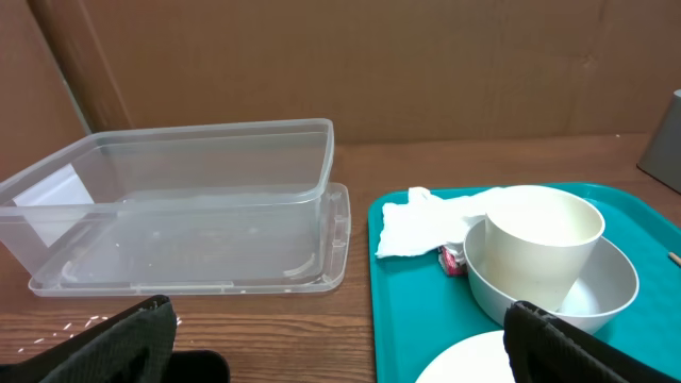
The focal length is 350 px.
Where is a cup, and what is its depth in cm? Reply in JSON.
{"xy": [545, 227], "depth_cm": 26.5}
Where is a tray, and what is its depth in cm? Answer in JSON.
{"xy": [429, 315], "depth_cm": 28.8}
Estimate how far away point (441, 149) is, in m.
0.568
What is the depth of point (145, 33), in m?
0.561
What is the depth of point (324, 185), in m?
0.286
